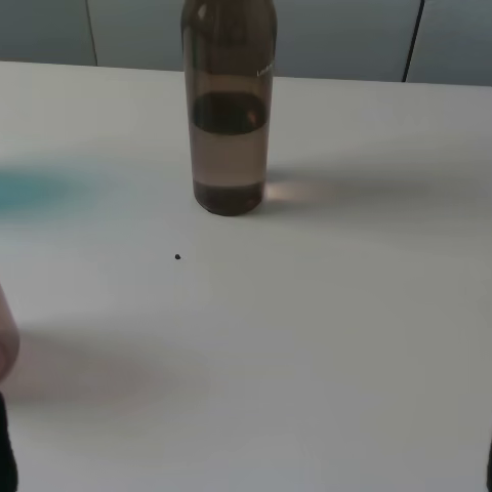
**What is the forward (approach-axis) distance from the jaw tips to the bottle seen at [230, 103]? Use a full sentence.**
Looking down the gripper's axis, the fingertips are behind the bottle seen at [230, 103] by 34.2 centimetres.

